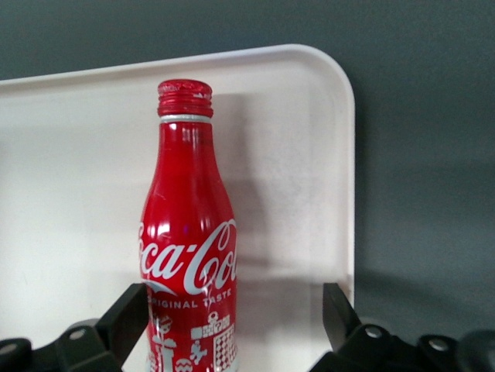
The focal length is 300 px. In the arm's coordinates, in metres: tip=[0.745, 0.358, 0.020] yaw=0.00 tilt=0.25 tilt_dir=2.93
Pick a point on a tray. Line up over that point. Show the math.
Tray: at (80, 131)
Spot straight below the gripper: (232, 289)
Gap right in the image ≈ -0.120 m
Gap up in the image ≈ 0.091 m
Image right, in the arm's axes = (cos(yaw), sin(yaw)) = (cos(0.00), sin(0.00)) = (1.000, 0.000)
Image up, in the arm's axes = (-sin(yaw), cos(yaw)) = (0.000, 1.000)
Move = gap right × image right + gap up × image up = -0.120 × (1.000, 0.000) + 0.091 × (0.000, 1.000) = (-0.120, 0.091) m
Goal = tip + move = (0.745, 0.358) + (-0.120, 0.091) = (0.625, 0.449) m
Length of the move = √((-0.120)² + 0.091²) = 0.151 m
Lined up before the move (within 0.02 m)? 0.151 ≥ 0.02, so no
